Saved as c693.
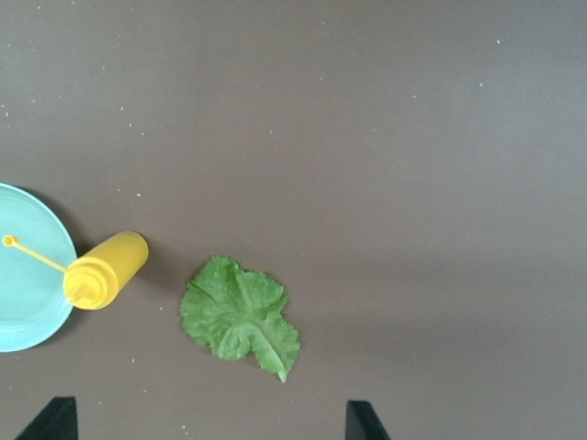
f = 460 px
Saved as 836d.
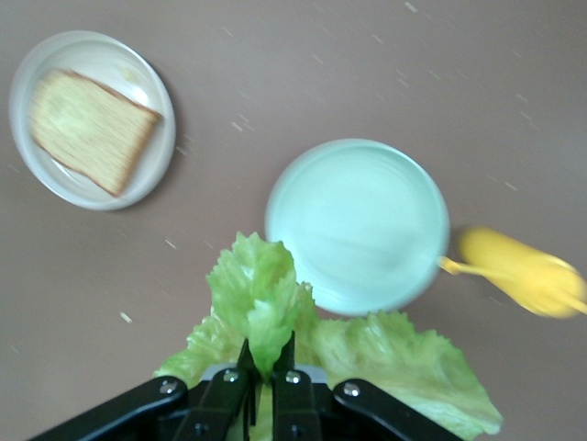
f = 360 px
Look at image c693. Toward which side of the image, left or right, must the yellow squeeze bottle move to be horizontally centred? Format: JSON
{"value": "right"}
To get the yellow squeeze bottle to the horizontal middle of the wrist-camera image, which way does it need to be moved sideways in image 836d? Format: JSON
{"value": "left"}
